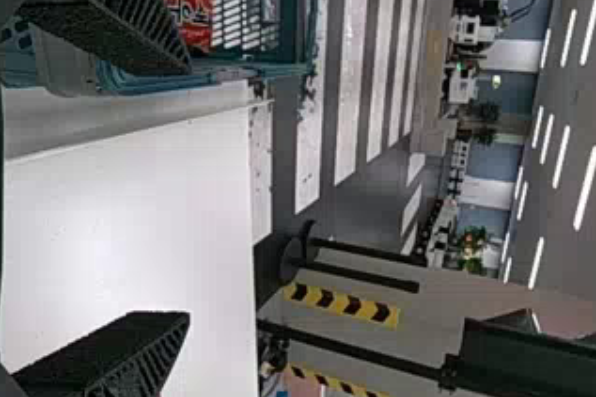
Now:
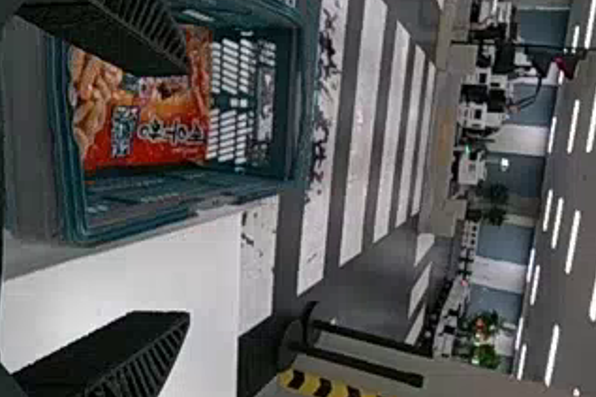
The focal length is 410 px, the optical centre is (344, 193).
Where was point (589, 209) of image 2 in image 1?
[579, 124]
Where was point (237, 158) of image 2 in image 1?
[244, 44]
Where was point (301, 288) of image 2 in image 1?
[299, 207]
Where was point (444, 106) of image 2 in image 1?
[436, 20]
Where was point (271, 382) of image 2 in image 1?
[275, 295]
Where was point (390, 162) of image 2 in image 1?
[381, 81]
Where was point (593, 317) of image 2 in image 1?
[577, 226]
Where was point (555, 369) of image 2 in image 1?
[538, 276]
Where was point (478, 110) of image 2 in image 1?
[471, 23]
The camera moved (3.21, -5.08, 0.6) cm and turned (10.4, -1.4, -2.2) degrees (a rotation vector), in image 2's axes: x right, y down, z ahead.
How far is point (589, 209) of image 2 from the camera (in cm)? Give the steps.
Same point in image 1: (579, 124)
Lens distortion: small
Corrected for the turn = (579, 124) rotated by (-10.4, 1.4, 2.2) degrees = (591, 208)
Shift in x = 591 − 589 = 2 px, too small to triangulate
Depth ≈ 700.2 cm
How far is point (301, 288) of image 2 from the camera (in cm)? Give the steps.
Same point in image 1: (299, 207)
Lens distortion: small
Corrected for the turn = (299, 207) rotated by (-10.4, 1.4, 2.2) degrees = (306, 281)
Shift in y = 281 − 288 = -7 px, too small to triangulate
Depth ≈ 276.1 cm
